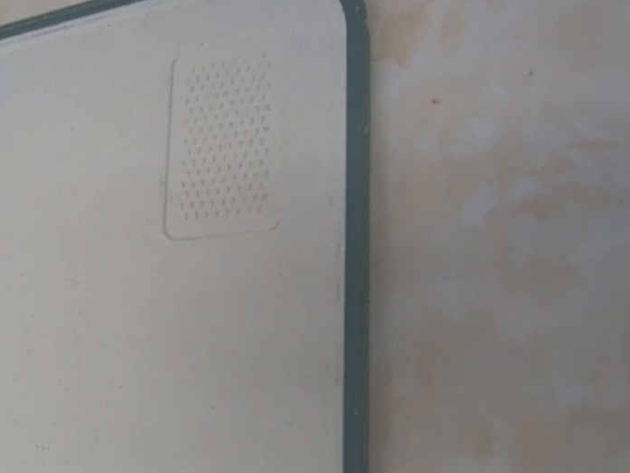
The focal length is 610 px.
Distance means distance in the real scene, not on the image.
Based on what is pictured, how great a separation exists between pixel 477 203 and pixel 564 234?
0.084ft

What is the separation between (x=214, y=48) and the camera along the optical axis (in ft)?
0.80

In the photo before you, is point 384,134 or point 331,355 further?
point 384,134

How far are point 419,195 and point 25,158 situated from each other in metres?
0.16

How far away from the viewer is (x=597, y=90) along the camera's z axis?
0.729 feet

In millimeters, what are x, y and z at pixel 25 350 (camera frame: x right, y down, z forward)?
(-113, 41, 219)

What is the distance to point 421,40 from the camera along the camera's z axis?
0.776ft

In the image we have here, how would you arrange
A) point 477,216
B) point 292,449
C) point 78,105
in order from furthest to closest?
point 78,105, point 477,216, point 292,449

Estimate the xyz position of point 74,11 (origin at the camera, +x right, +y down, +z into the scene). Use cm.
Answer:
(-10.6, -9.1, 26.5)

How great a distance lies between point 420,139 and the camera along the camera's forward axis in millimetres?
226

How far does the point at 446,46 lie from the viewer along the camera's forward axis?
23.5 centimetres

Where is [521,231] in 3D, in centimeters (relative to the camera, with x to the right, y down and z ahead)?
(6.0, 0.0, 21.2)

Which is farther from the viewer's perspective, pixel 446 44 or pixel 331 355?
pixel 446 44

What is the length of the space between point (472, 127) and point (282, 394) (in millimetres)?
102

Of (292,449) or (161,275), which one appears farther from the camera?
(161,275)

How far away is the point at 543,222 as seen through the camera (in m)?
0.21

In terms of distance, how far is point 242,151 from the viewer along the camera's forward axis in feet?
0.75

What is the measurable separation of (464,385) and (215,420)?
7.9 centimetres

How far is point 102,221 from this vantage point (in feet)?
0.76

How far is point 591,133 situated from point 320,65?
8.7 cm

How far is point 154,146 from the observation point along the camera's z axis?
0.775 feet

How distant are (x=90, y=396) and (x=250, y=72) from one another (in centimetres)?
12.7

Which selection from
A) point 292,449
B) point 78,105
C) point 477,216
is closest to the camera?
point 292,449
